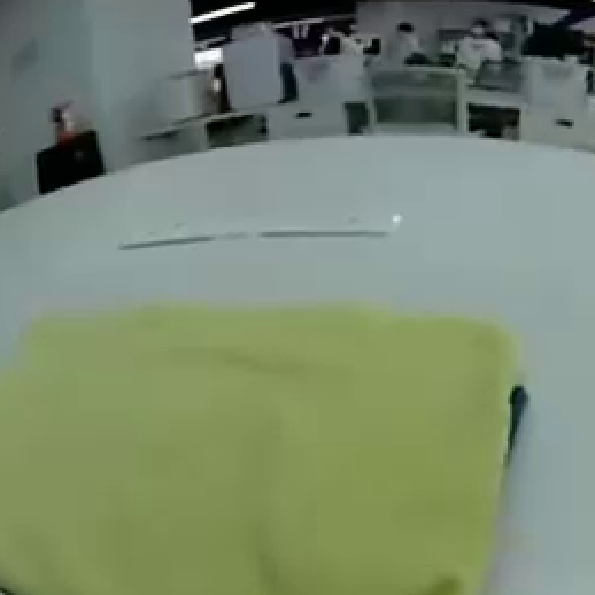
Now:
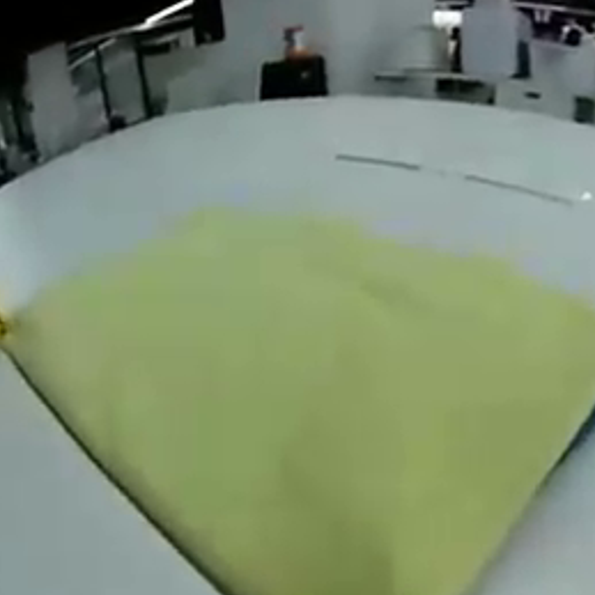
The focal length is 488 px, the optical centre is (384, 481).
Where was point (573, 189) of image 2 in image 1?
[381, 215]
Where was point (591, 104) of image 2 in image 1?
[363, 108]
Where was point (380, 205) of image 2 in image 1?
[191, 290]
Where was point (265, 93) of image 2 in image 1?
[44, 184]
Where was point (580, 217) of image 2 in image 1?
[399, 241]
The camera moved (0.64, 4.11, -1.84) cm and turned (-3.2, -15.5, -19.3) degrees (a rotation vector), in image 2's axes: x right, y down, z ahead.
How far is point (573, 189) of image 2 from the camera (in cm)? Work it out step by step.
Match in image 1: (381, 215)
Lens distortion: too large to triangulate
Depth ≈ 40.1 cm
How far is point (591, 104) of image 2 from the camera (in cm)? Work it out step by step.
Match in image 1: (363, 108)
Lens distortion: too large to triangulate
Depth ≈ 156.0 cm
